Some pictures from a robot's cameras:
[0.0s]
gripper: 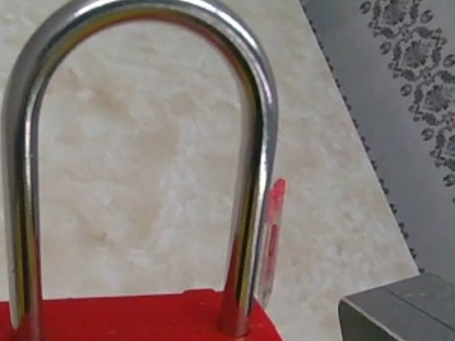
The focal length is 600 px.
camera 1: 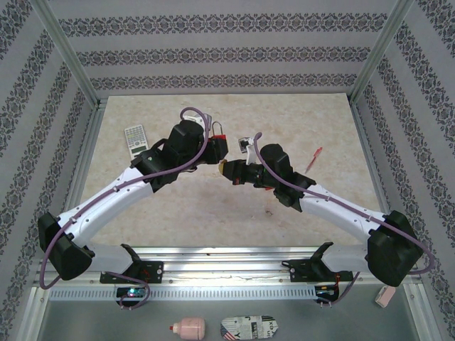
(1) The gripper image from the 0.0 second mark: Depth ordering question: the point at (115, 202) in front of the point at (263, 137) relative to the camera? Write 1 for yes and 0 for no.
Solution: 0
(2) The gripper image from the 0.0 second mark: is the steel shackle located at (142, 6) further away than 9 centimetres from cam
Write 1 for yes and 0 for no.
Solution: 0
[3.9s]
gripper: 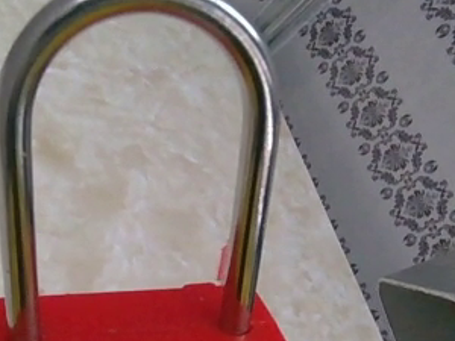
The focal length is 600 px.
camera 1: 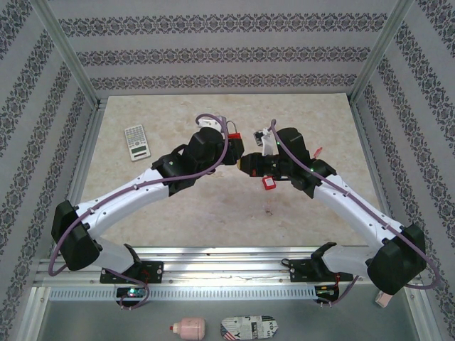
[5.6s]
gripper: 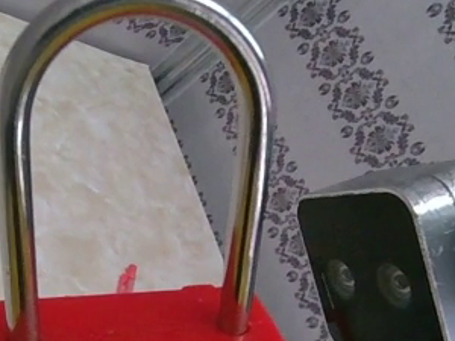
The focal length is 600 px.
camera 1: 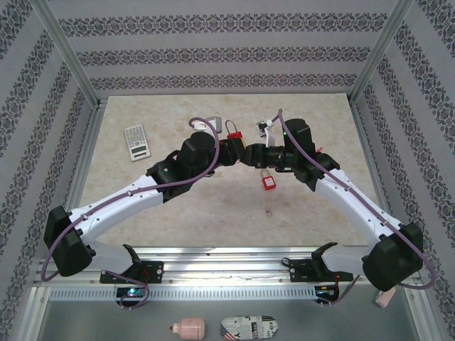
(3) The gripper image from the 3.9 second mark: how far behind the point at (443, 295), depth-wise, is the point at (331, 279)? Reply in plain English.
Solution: It's 52.5 centimetres deeper.
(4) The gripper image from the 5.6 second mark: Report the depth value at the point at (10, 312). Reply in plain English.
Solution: I'd say 6.6 centimetres.
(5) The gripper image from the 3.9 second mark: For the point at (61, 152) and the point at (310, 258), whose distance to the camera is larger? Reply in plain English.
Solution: The point at (310, 258), it's more distant.
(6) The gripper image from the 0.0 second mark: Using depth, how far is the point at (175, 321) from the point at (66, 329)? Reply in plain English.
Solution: Looks like 1.4 centimetres.
